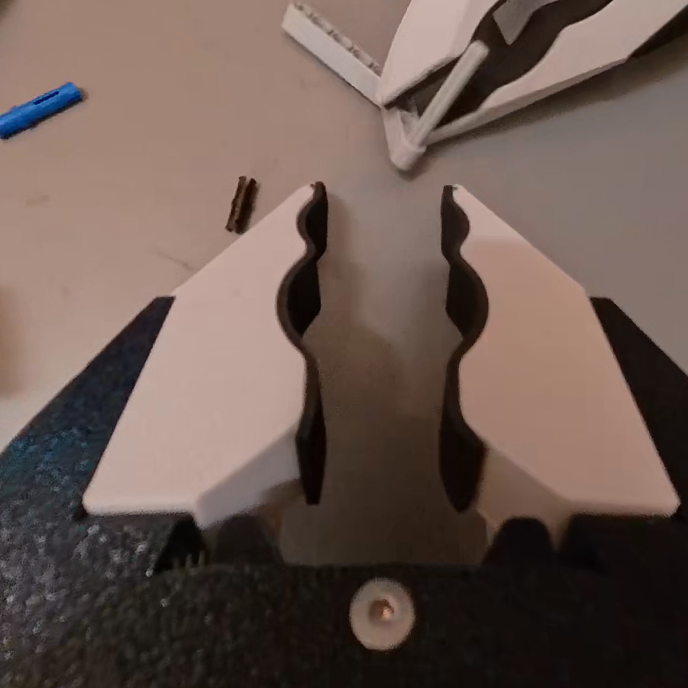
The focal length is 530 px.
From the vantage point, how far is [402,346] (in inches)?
6.01

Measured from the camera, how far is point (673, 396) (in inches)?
3.00

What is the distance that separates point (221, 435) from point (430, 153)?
118 millimetres

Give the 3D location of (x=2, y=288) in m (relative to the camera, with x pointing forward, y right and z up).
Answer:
(0.142, -0.085, 0.016)

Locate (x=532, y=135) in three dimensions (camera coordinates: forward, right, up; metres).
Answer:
(0.164, 0.064, 0.070)

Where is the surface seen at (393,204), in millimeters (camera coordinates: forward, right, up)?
(156, 16, 44)

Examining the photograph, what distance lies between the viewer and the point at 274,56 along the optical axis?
0.156 metres

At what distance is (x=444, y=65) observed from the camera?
0.419 feet

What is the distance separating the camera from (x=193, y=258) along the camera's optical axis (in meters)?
0.148

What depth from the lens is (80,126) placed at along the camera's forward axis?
0.484ft

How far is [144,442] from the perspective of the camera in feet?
0.248

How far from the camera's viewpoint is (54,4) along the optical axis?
149mm

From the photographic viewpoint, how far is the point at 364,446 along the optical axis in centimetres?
14.9

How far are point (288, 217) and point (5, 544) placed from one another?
73 millimetres
